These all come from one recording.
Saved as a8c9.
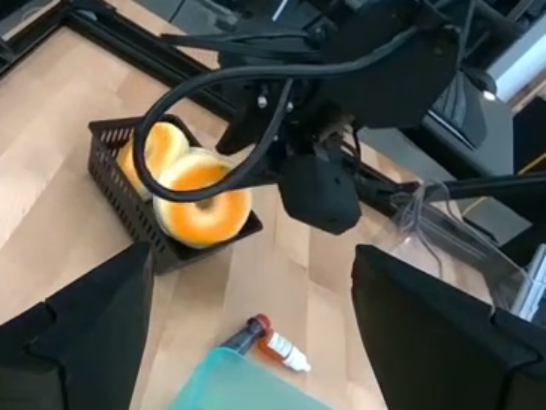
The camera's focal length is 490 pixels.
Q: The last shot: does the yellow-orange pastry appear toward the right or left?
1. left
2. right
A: 1.
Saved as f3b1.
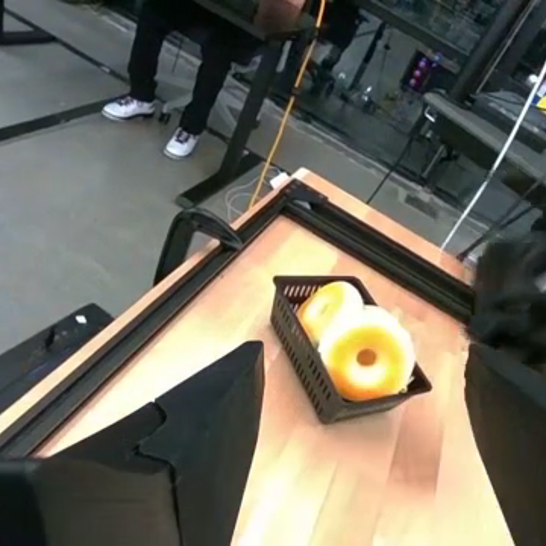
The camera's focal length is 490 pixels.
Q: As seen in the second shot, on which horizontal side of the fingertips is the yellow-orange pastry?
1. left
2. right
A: 2.
